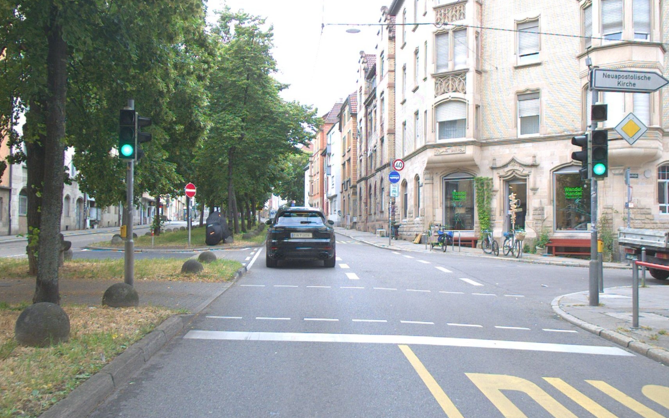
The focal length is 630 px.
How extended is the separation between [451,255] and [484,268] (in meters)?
6.64

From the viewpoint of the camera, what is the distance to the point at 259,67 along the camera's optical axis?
2780 centimetres

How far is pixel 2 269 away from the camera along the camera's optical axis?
14375 mm

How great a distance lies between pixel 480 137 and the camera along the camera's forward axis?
104 ft

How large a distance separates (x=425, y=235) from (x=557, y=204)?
22.3 feet

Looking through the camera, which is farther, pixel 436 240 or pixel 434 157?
pixel 434 157

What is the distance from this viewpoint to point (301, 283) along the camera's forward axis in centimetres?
1352

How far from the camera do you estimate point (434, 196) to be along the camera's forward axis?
33316mm

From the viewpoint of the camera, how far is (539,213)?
30022 millimetres

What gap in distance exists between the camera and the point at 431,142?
32.5 m

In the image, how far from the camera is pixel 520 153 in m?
30.7

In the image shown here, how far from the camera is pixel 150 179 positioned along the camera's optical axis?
14.5 m

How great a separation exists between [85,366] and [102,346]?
25.4 inches

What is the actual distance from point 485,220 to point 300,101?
10.7 m

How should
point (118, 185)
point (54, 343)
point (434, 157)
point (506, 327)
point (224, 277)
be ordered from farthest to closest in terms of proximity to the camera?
point (434, 157), point (118, 185), point (224, 277), point (506, 327), point (54, 343)

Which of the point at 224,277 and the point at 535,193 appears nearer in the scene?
the point at 224,277

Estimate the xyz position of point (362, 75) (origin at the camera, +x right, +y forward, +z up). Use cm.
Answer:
(263, 5940, 1192)

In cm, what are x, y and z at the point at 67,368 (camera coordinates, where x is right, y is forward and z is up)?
(-219, 517, -124)

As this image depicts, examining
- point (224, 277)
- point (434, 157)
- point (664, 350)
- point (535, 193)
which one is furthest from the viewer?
point (434, 157)

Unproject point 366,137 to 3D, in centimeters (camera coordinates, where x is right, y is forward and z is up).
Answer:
(286, 5680, 612)

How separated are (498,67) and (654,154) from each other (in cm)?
830

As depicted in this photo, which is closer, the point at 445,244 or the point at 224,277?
the point at 224,277

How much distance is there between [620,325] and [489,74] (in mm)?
24162
